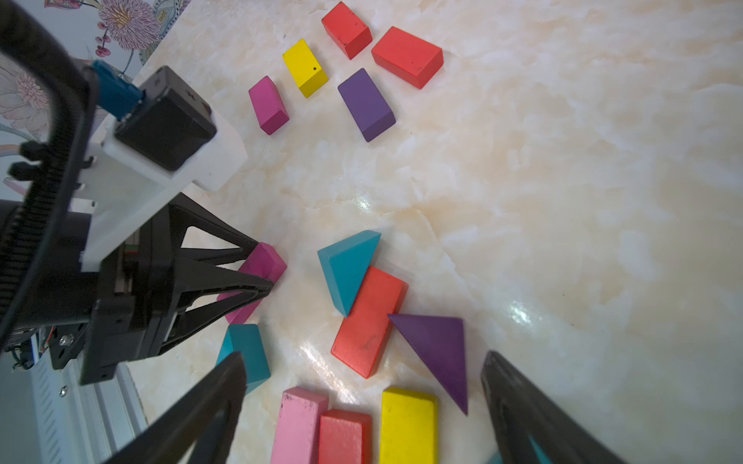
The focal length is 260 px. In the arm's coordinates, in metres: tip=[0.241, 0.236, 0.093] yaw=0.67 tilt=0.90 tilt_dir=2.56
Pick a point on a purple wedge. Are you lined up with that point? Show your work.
Purple wedge: at (437, 350)
Where the gripper would land if lowered straight down: (410, 355)
Error right in the image: about 0.021 m
Error up in the image: about 0.005 m
Image right, in the arm's axes = (cos(yaw), sin(yaw)) = (cos(0.67), sin(0.67)) = (0.784, 0.621)
Image up, in the arm's axes = (-sin(yaw), cos(yaw)) = (-0.621, 0.784)
Move = error right * image right + error up * image up = 0.021 * (0.784, 0.621) + 0.005 * (-0.621, 0.784) = (0.013, 0.017) m
Goal = tip + move = (0.241, 0.236) + (0.013, 0.017) = (0.254, 0.253) m
Length of the move = sqrt(0.013^2 + 0.017^2) = 0.021 m
Lined up (within 0.02 m)? 0.021 >= 0.02, so no
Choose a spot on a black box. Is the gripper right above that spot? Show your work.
Black box: at (165, 120)
Where the gripper would land if lowered straight down: (410, 355)
Error right in the image: about -0.060 m
Error up in the image: about 0.081 m
Image right, in the arm's axes = (cos(yaw), sin(yaw)) = (cos(0.67), sin(0.67)) = (0.784, 0.621)
Image up, in the arm's axes = (-sin(yaw), cos(yaw)) = (-0.621, 0.784)
Move = error right * image right + error up * image up = -0.060 * (0.784, 0.621) + 0.081 * (-0.621, 0.784) = (-0.097, 0.026) m
Goal = tip + move = (0.241, 0.236) + (-0.097, 0.026) = (0.144, 0.262) m
Length of the move = sqrt((-0.097)^2 + 0.026^2) = 0.100 m
Lined up (within 0.02 m)? 0.100 >= 0.02, so no
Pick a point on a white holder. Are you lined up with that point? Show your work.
White holder: at (132, 180)
Where the gripper would land if lowered straight down: (410, 355)
Error right in the image: about -0.094 m
Error up in the image: about 0.070 m
Image right, in the arm's axes = (cos(yaw), sin(yaw)) = (cos(0.67), sin(0.67)) = (0.784, 0.621)
Image up, in the arm's axes = (-sin(yaw), cos(yaw)) = (-0.621, 0.784)
Move = error right * image right + error up * image up = -0.094 * (0.784, 0.621) + 0.070 * (-0.621, 0.784) = (-0.117, -0.003) m
Goal = tip + move = (0.241, 0.236) + (-0.117, -0.003) = (0.124, 0.233) m
Length of the move = sqrt((-0.117)^2 + (-0.003)^2) = 0.117 m
Lined up (within 0.02 m)? 0.117 >= 0.02, so no
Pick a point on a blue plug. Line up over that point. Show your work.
Blue plug: at (115, 94)
Where the gripper would land if lowered straight down: (410, 355)
Error right in the image: about -0.070 m
Error up in the image: about 0.085 m
Image right, in the arm's axes = (cos(yaw), sin(yaw)) = (cos(0.67), sin(0.67)) = (0.784, 0.621)
Image up, in the arm's axes = (-sin(yaw), cos(yaw)) = (-0.621, 0.784)
Move = error right * image right + error up * image up = -0.070 * (0.784, 0.621) + 0.085 * (-0.621, 0.784) = (-0.108, 0.023) m
Goal = tip + move = (0.241, 0.236) + (-0.108, 0.023) = (0.133, 0.259) m
Length of the move = sqrt((-0.108)^2 + 0.023^2) = 0.110 m
Lined up already (within 0.02 m)? 0.110 >= 0.02, so no
